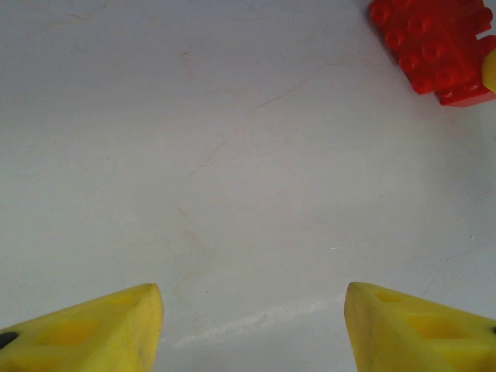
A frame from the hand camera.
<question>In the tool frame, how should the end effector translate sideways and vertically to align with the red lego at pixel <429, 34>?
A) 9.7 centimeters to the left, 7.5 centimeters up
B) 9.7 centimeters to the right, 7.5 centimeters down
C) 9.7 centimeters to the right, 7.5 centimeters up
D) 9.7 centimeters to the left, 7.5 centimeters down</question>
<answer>C</answer>
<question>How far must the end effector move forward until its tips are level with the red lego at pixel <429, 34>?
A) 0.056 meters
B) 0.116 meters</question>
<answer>B</answer>
